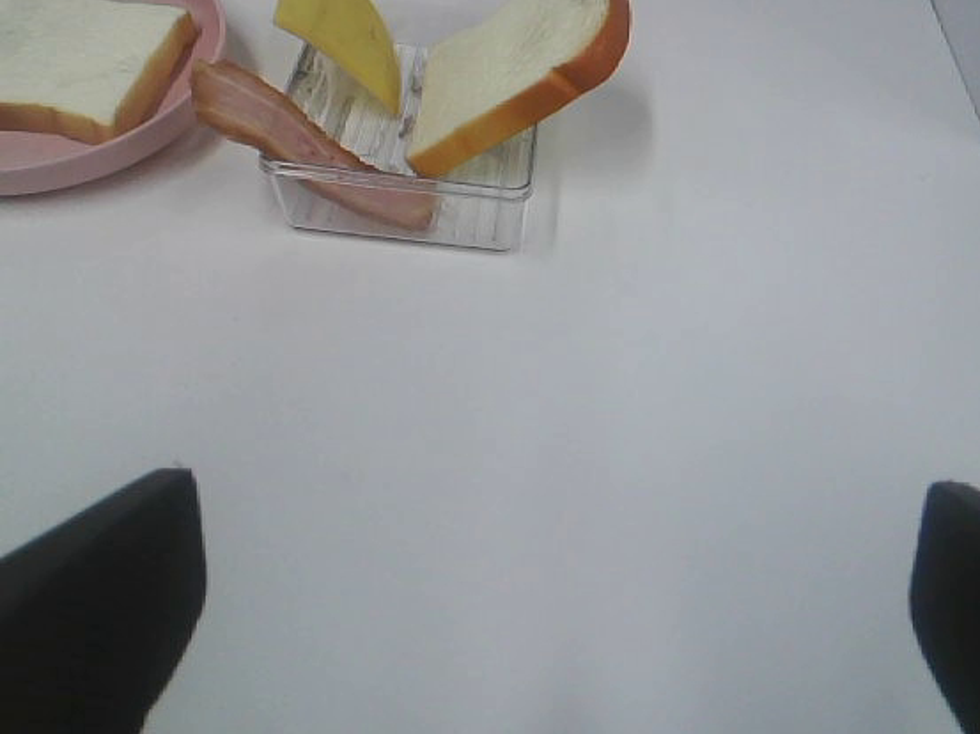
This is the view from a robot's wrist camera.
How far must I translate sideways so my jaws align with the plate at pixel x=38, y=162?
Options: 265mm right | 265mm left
265mm left
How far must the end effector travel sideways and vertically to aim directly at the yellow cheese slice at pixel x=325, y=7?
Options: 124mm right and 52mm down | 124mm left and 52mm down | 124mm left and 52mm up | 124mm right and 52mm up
124mm left and 52mm up
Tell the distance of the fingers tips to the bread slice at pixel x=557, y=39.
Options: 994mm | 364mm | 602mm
364mm
